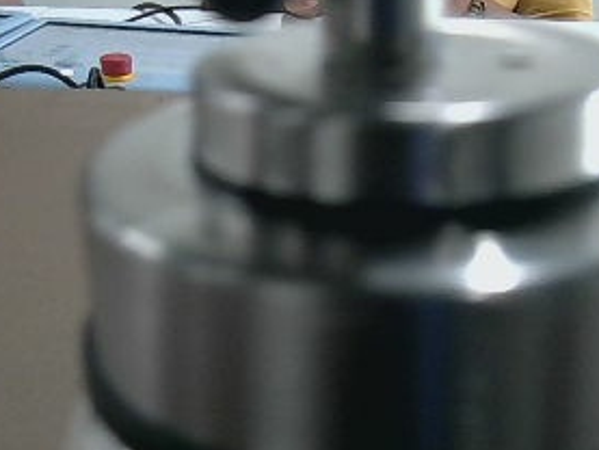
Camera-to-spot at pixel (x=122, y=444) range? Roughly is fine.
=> 0.29 m
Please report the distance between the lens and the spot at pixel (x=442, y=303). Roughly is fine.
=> 0.26 m
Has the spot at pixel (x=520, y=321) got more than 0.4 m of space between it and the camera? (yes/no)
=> no
